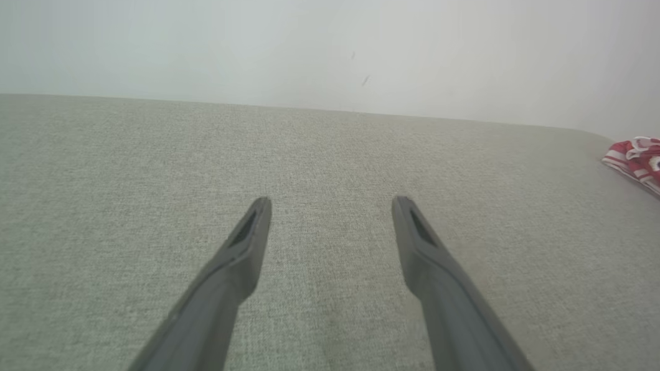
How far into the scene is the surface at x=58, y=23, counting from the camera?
15.5 inches

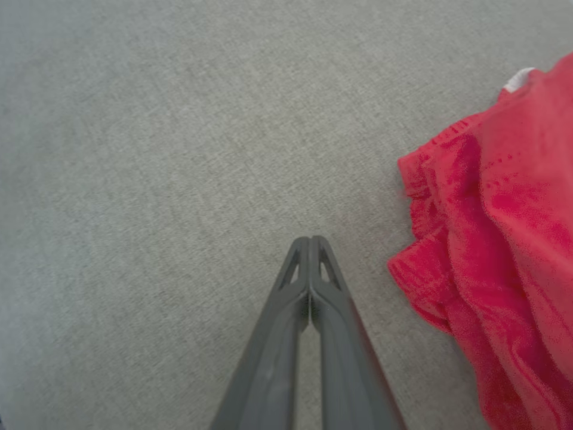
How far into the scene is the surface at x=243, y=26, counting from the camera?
7.0 inches

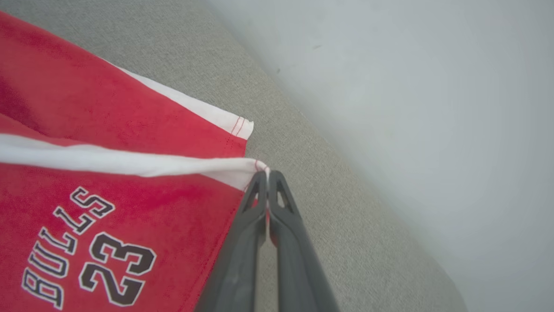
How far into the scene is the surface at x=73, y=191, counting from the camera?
5.4 inches

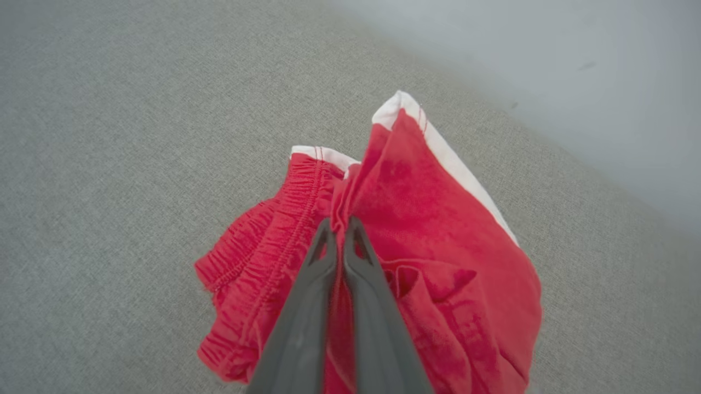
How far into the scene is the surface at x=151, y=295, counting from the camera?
6.2 inches

